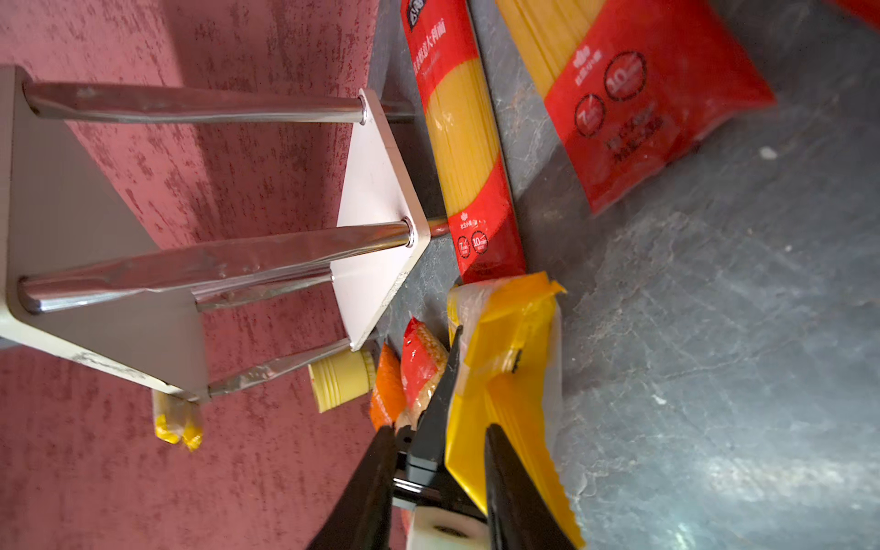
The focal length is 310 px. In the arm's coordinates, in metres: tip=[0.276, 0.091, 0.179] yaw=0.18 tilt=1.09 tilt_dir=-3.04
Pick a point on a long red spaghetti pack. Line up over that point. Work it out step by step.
Long red spaghetti pack: at (465, 144)
Going straight down, the gripper lands at: (702, 307)
Offset right in the image ≈ -0.188 m
Offset up in the image ≈ 0.071 m
Image right, in the arm's axes = (cos(yaw), sin(yaw)) = (cos(0.18), sin(0.18)) = (0.984, 0.179)
Image up, in the arm's axes = (-sin(yaw), cos(yaw)) = (-0.179, 0.984)
Move = offset right × image right + offset up × image up = -0.188 × (0.984, 0.179) + 0.071 × (-0.179, 0.984) = (-0.198, 0.036) m
Goal = tip + move = (0.276, 0.091) + (-0.198, 0.036) = (0.078, 0.127) m
Length of the move = √((-0.198)² + 0.036²) = 0.201 m
Lined up before the move (within 0.02 m)? 0.201 ≥ 0.02, so no
